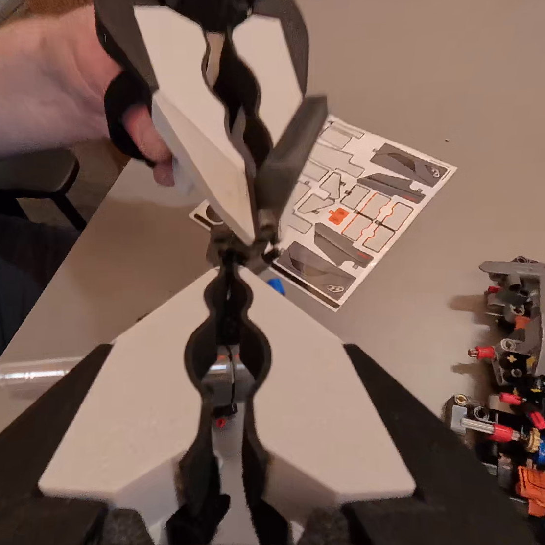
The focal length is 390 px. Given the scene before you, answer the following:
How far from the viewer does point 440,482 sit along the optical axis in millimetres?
66

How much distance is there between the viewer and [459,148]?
0.35 meters

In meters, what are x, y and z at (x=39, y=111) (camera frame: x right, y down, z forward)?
(-0.170, -0.116, 0.279)

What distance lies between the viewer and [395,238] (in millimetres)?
309

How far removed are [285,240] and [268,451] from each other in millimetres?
254

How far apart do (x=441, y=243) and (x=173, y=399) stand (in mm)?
272

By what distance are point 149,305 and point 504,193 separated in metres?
0.28

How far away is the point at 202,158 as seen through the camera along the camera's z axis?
148 millimetres

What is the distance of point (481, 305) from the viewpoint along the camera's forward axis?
10.88 inches

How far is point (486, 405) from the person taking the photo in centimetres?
23.0

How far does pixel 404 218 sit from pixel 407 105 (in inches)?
4.97

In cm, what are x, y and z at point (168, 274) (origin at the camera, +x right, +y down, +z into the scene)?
(-8.5, 0.3, 30.8)

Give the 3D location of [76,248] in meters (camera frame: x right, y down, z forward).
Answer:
(-0.173, -0.020, 0.330)

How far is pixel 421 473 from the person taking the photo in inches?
2.63

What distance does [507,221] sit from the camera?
310 millimetres

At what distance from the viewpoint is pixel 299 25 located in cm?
19.1
